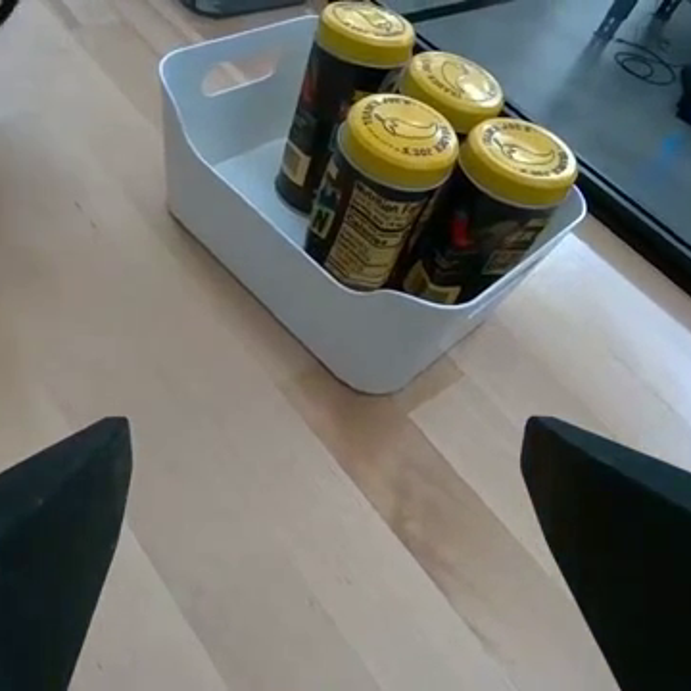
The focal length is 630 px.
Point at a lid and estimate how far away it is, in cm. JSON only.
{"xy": [396, 135], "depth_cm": 25.1}
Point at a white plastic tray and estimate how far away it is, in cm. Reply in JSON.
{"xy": [375, 334], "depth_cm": 27.3}
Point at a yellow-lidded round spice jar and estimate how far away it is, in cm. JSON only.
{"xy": [511, 181], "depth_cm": 25.4}
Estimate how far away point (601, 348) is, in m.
0.365
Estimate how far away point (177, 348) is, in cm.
30.4
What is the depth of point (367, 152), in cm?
24.8
